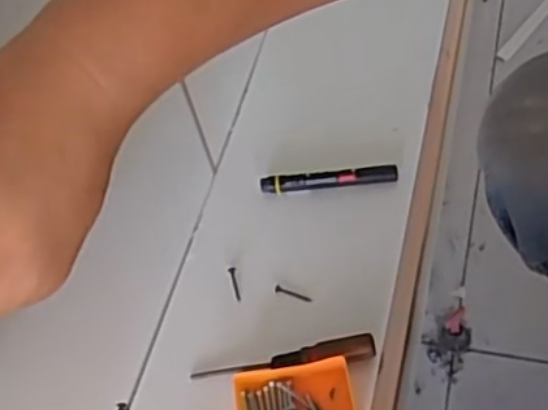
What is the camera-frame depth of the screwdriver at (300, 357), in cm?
63.3
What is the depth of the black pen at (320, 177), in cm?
74.1
